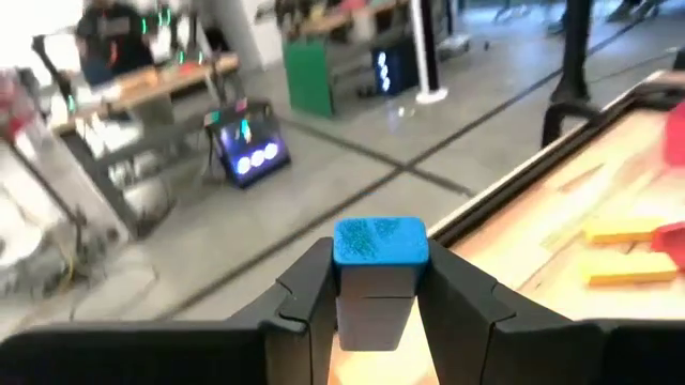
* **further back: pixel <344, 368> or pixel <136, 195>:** pixel <136, 195>
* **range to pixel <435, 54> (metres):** 3.08
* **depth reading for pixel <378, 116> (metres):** 3.20
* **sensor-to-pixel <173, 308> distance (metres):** 1.72
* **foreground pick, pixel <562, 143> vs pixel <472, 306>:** pixel <472, 306>
